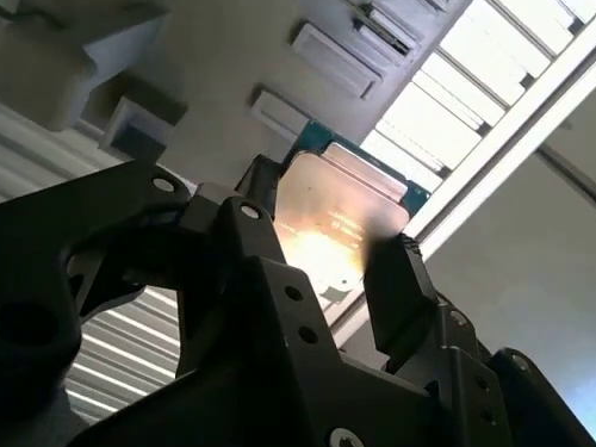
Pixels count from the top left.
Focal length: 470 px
> Measure the straight-line distance from the spot at x=531, y=122 to the spot at x=485, y=302. Answer in meters.
Approx. 1.244 m.
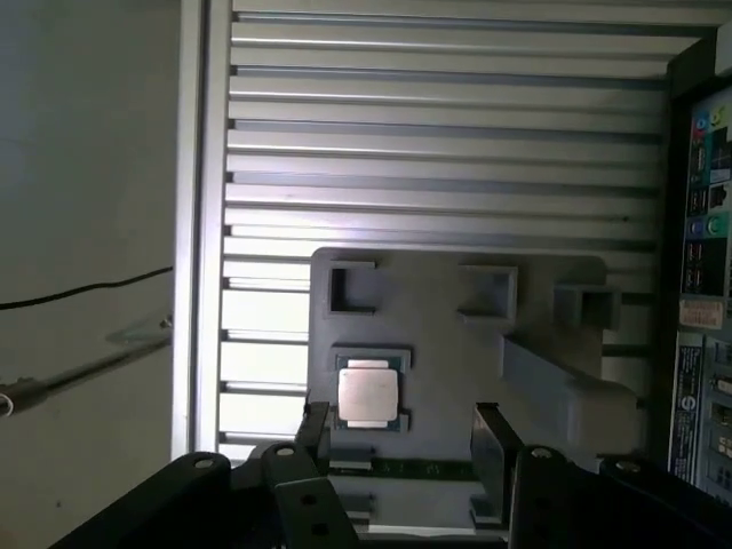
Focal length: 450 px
> Measure the straight-line distance from the spot at x=1, y=109 to the spot at x=693, y=153. Answer in meters.
Approx. 1.506 m.
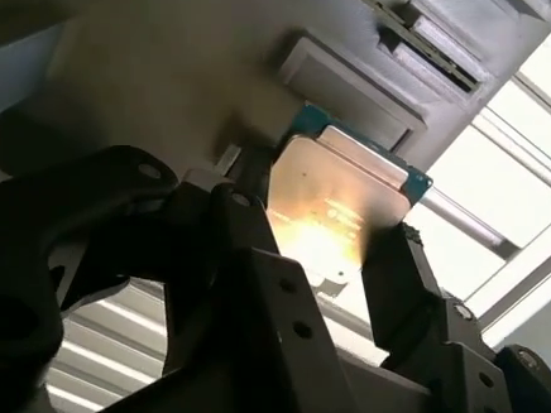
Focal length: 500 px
> Measure the straight-line distance from the spot at x=147, y=102 to the spot at x=162, y=152. Answer in meters.
Approx. 0.021 m.
